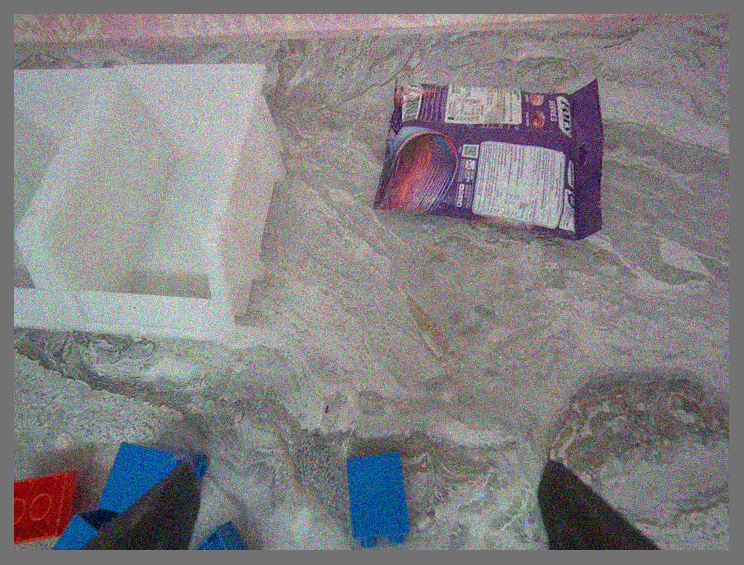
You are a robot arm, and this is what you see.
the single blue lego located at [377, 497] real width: 3.1 centimeters
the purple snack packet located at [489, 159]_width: 16.0 centimeters
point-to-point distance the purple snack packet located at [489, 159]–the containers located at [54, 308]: 31.7 centimeters
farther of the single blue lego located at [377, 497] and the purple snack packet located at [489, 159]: the purple snack packet
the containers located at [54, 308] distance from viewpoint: 23.0 centimeters
